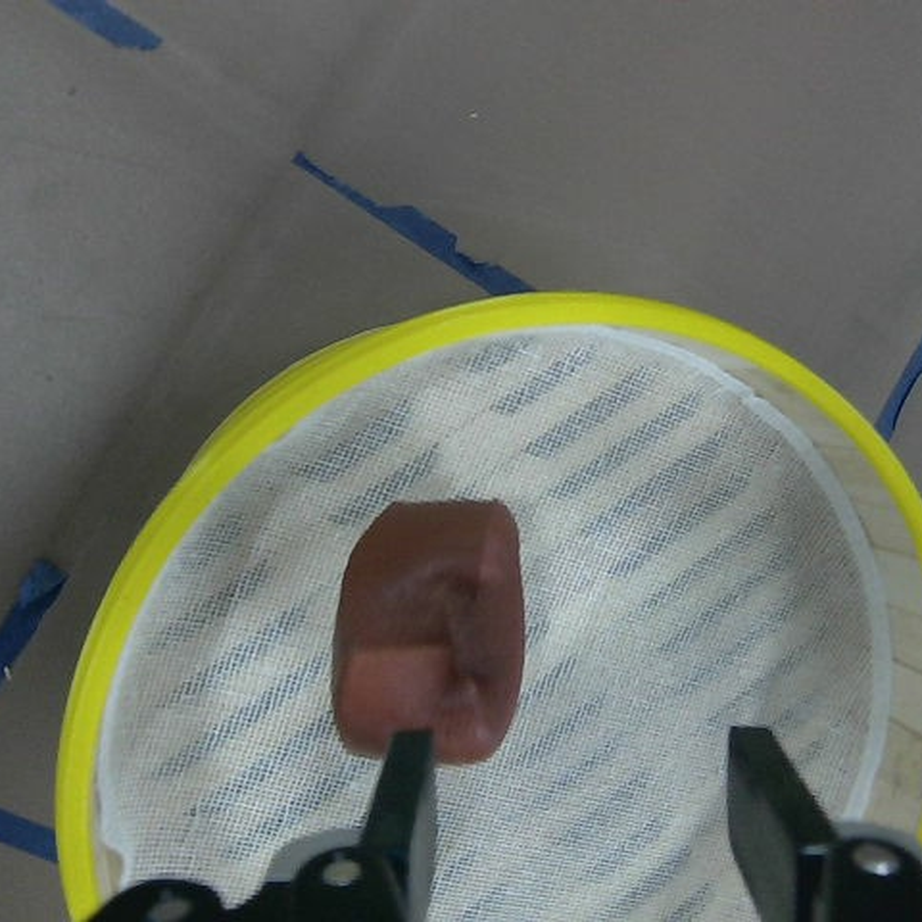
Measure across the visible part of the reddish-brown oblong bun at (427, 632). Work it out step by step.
True size ≈ 4.6 cm
Opposite edges: (335, 632), (523, 632)
Size in the image = 523 - 335 = 188 px
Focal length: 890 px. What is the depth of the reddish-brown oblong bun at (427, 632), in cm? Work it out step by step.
Distance = focal length * true size / size in the image = 890 * 4.6 / 188 = 21.8 cm
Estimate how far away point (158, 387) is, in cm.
28.9
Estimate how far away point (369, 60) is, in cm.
29.7
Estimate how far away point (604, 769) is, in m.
0.251
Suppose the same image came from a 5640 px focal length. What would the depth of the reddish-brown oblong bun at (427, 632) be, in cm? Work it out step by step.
Distance = focal length * true size / size in the image = 5640 * 4.6 / 188 = 138.0 cm
